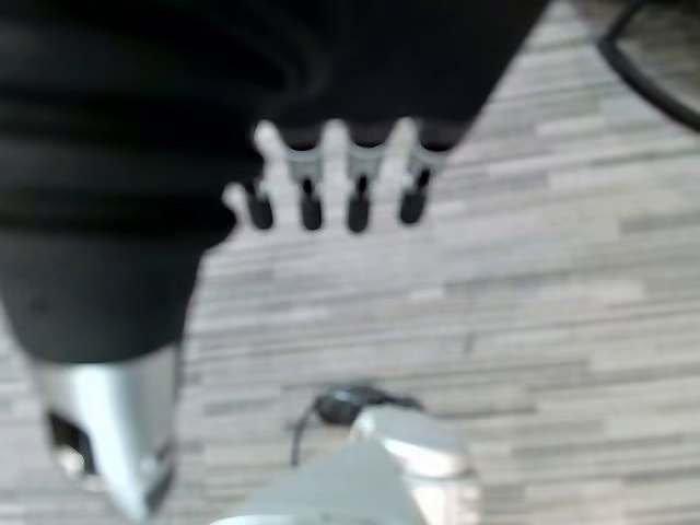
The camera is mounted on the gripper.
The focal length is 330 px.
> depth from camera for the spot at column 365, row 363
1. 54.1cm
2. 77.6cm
1
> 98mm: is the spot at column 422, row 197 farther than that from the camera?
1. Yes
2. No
1
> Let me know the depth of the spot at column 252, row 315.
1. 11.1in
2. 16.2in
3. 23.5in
3
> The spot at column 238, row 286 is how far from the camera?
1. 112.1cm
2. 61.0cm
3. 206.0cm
2
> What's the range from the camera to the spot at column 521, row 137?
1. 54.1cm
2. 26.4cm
1
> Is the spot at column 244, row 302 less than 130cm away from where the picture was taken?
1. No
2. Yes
2
